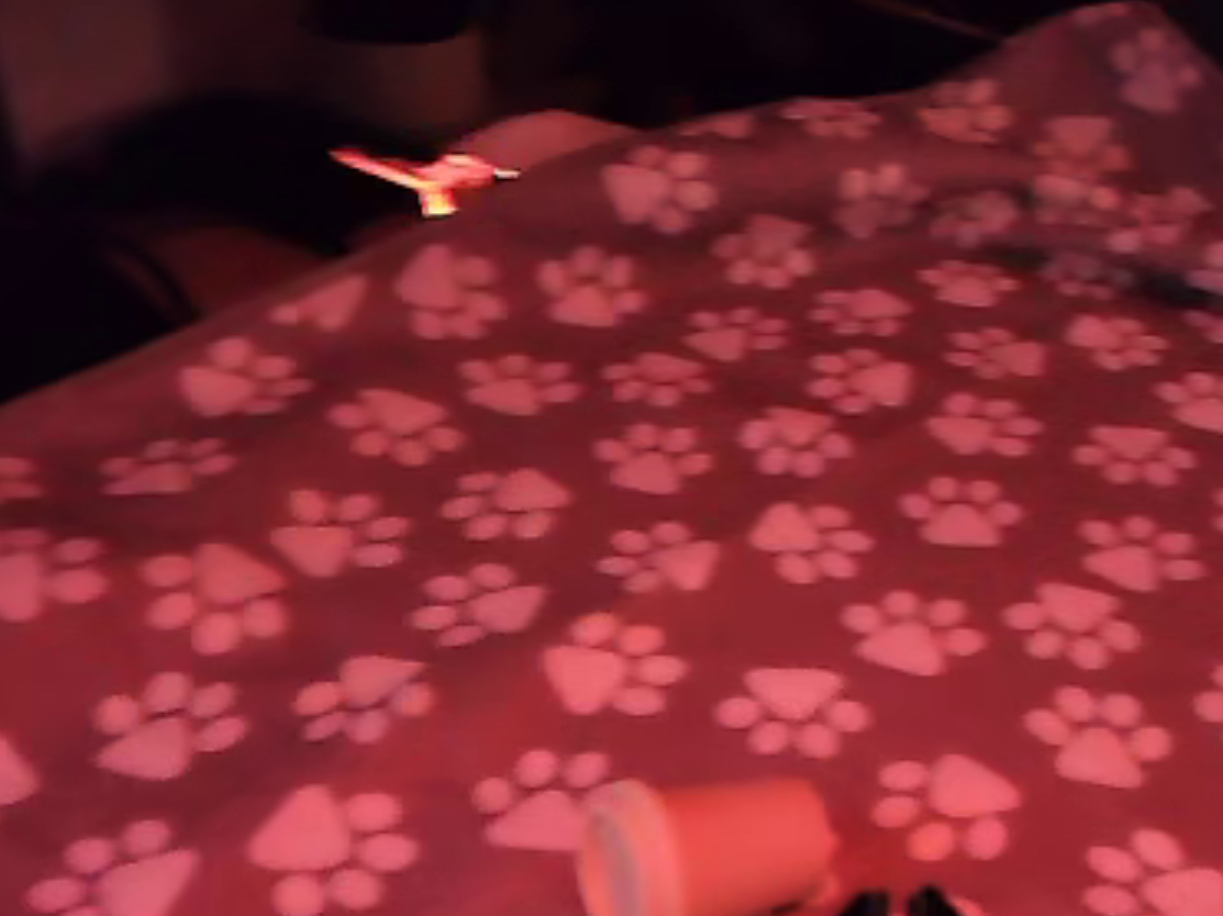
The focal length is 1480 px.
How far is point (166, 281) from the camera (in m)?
0.460
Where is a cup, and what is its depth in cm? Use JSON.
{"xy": [680, 861], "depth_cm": 27.5}
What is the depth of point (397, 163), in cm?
51.8
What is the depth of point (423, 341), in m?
0.447
